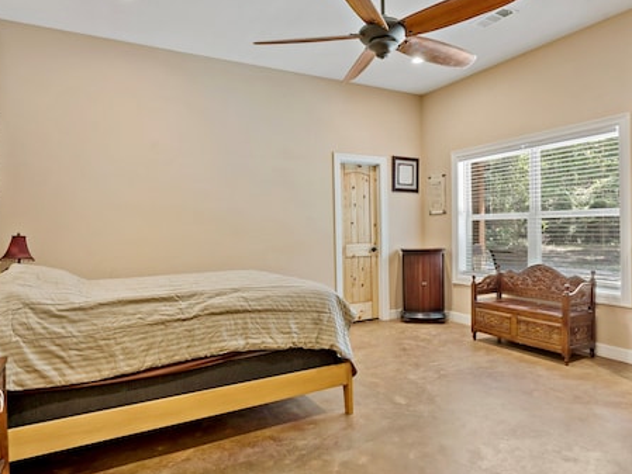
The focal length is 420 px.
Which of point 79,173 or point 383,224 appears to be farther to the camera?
point 383,224

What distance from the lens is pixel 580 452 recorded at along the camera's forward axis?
221 cm

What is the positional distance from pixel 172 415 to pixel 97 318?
25.4 inches

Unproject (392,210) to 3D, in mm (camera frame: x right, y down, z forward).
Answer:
(994, -349, 5498)

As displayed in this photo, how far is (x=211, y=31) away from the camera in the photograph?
3.78 m

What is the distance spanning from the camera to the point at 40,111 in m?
3.65

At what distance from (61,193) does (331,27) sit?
2.82 m

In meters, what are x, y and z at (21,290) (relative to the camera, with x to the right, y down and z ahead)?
(-1.44, 0.26, 2.06)

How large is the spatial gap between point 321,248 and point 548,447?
10.3ft

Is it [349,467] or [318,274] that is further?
[318,274]

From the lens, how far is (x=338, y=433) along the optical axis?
245 centimetres

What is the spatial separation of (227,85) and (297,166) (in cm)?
114

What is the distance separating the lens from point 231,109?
445 cm

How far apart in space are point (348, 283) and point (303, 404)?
2.45m

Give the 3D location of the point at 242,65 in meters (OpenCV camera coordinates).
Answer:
(-0.78, -1.83, 4.50)

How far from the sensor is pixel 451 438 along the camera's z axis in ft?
7.83

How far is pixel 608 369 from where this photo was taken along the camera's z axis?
11.4 feet

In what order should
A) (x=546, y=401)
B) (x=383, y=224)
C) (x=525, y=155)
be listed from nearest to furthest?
(x=546, y=401)
(x=525, y=155)
(x=383, y=224)

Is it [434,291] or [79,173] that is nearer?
[79,173]

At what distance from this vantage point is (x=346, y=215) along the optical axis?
5.24m

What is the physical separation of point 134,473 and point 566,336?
134 inches

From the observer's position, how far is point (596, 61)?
3.77 m

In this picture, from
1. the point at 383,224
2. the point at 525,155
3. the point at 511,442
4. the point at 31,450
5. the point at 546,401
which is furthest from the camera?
the point at 383,224
